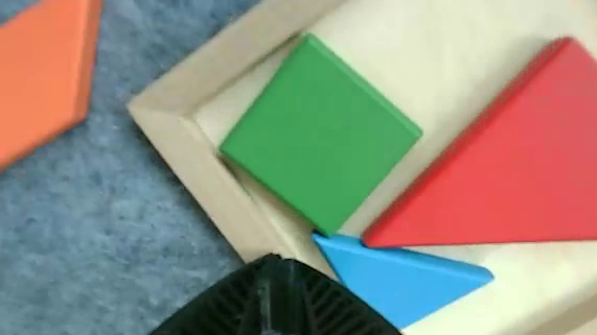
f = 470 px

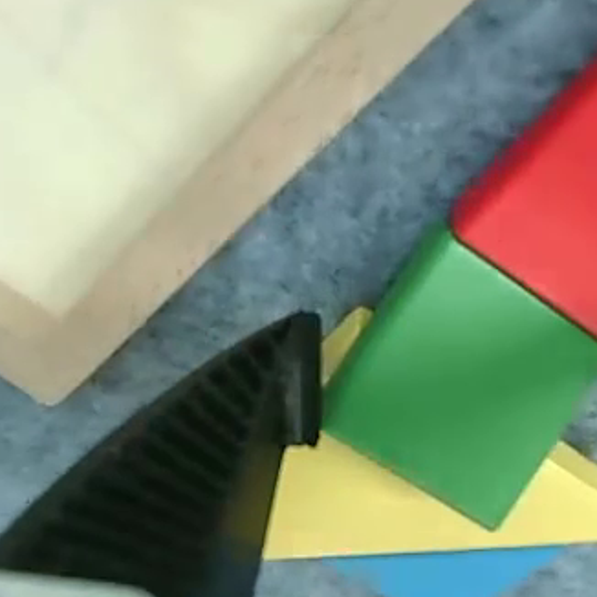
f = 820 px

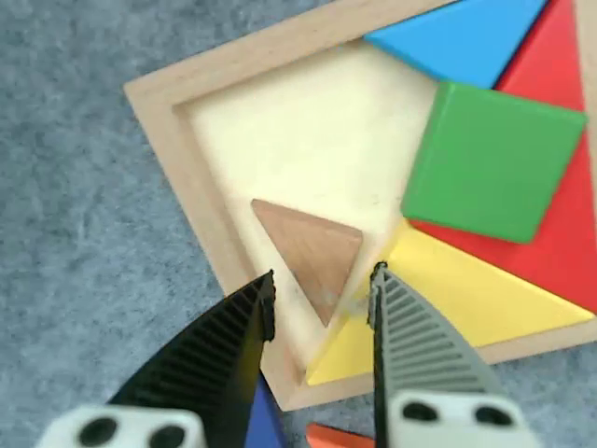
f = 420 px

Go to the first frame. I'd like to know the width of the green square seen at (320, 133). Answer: Around 3.6 cm across.
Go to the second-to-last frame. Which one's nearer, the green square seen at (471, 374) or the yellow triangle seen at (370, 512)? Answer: It looks like the green square is nearer.
